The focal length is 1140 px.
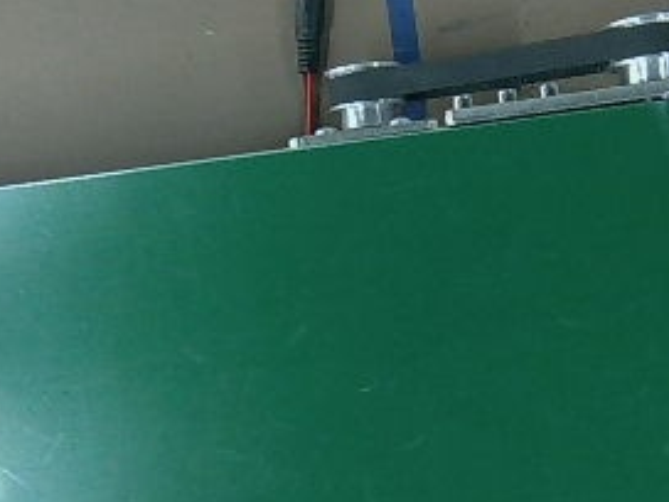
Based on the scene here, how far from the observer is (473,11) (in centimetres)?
43.2

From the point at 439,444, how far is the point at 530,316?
2.03 inches

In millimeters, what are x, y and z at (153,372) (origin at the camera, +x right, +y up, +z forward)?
(-59, -40, 380)

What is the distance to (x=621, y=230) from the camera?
363mm

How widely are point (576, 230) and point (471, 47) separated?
0.101 metres

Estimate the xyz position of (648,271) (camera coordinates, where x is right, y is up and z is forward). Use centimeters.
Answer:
(10.2, -0.7, 36.2)

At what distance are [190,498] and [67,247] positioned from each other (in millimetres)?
92

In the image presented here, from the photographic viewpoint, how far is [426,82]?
0.389 metres

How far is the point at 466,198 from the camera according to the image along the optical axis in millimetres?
368

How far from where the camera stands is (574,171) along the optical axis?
0.364m

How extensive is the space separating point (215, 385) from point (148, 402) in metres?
0.023

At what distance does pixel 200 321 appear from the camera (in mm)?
378

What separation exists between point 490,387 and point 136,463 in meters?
0.119

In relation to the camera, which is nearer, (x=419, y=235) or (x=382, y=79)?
(x=419, y=235)

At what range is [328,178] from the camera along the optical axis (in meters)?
0.372

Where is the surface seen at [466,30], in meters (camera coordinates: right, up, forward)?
(0.050, 0.083, 0.432)

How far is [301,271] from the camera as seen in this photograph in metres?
0.374

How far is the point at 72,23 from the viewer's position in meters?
0.447

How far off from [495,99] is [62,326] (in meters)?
0.164
